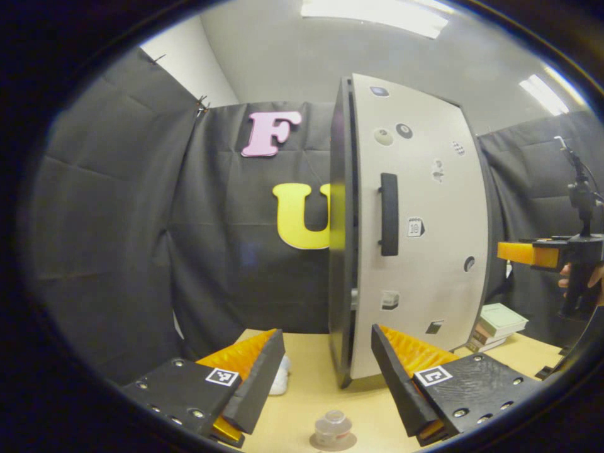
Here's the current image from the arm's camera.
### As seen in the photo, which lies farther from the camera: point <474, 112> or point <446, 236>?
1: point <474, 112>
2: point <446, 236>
1

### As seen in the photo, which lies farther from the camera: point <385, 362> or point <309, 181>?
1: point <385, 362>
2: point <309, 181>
2

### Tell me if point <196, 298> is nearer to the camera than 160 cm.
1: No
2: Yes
2

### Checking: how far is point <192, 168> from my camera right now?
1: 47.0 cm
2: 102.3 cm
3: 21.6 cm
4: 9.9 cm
2

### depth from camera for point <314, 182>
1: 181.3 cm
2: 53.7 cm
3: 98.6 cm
3

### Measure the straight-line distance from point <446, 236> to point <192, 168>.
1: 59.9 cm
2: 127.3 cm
2

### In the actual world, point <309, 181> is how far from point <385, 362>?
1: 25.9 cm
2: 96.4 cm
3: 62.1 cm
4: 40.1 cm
2

